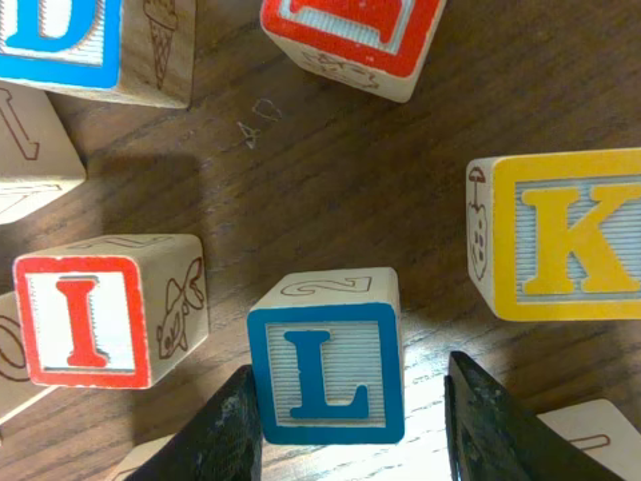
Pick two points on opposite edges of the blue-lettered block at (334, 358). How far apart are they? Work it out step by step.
Real span ~ 3.0 cm
Opposite edges: (252, 363), (400, 354)
Span in pixels = sqrt((400 - 252)**2 + (363 - 354)**2) = 148 px
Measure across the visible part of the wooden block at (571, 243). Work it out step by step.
Real span ~ 2.9 cm
Opposite edges: (569, 154), (573, 319)
Span in pixels = sqrt((573 - 569)**2 + (319 - 154)**2) = 165 px
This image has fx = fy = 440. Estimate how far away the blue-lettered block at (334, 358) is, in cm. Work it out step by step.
Distance from the camera = focal length * real span / span in pixels = 440 * 3.0 / 148 = 8.9 cm
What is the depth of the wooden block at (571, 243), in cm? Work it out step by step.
Distance from the camera = focal length * real span / span in pixels = 440 * 2.9 / 165 = 7.7 cm
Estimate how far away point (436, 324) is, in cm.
11.3
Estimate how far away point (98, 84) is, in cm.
8.4
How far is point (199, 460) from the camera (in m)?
0.061
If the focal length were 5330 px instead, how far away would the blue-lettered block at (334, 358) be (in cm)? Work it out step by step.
Distance from the camera = focal length * real span / span in pixels = 5330 * 3.0 / 148 = 108.0 cm
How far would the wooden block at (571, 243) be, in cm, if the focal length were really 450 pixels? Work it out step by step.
Distance from the camera = focal length * real span / span in pixels = 450 * 2.9 / 165 = 7.9 cm
